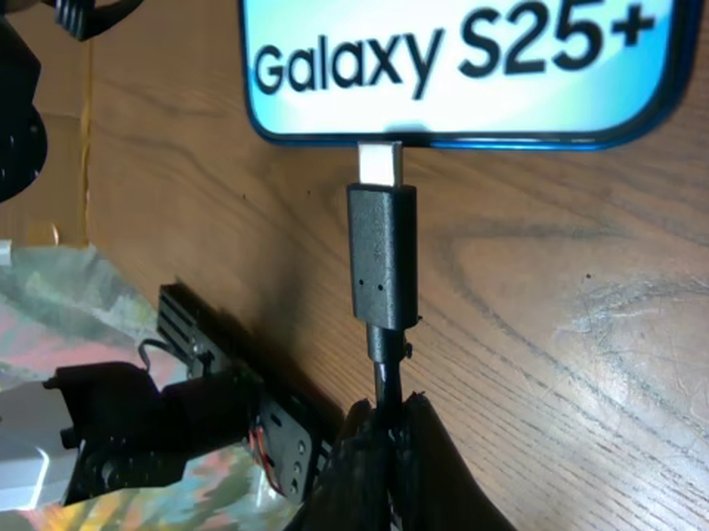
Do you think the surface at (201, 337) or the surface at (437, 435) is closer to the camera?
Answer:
The surface at (437, 435)
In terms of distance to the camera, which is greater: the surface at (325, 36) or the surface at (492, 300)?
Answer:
The surface at (492, 300)
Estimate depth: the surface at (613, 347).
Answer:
21.6 cm
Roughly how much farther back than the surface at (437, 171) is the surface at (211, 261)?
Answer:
21.5 cm
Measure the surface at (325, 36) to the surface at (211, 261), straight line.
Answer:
44.4 cm
